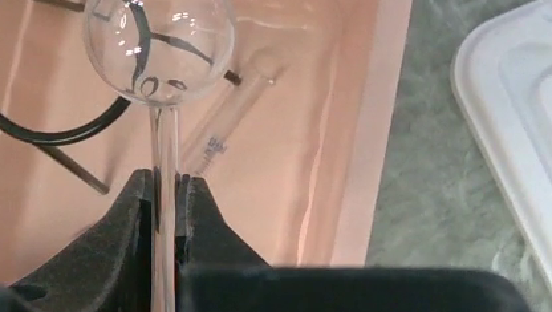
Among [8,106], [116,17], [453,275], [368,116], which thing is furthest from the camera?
[8,106]

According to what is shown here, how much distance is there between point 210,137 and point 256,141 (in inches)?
1.11

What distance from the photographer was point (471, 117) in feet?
1.118

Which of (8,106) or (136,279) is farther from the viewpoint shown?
(8,106)

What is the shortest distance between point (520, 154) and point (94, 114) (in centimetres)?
24.5

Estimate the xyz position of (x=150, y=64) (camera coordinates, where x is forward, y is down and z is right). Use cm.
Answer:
(12.7, -2.1, -2.8)

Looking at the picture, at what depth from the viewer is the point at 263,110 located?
0.348 metres

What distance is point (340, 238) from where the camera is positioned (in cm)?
20.6

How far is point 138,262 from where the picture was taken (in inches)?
3.49

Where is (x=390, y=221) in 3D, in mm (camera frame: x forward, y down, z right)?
(347, 37, 64)

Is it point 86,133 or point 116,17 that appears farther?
point 86,133

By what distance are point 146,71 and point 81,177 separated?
0.737 feet

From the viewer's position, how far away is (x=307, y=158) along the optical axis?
1.133ft

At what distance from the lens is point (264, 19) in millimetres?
344

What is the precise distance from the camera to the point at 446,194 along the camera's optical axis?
347 mm

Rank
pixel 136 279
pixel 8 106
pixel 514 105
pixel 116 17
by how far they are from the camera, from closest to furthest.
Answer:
pixel 136 279 < pixel 116 17 < pixel 8 106 < pixel 514 105

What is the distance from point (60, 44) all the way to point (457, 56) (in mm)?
236

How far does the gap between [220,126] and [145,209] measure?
23.3 cm

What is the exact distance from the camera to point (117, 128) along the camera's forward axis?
0.349 m

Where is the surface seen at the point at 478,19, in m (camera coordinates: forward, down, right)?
(0.350, -0.080, 0.116)

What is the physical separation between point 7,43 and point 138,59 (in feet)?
0.671

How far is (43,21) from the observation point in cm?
32.0

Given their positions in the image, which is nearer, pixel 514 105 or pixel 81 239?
pixel 81 239
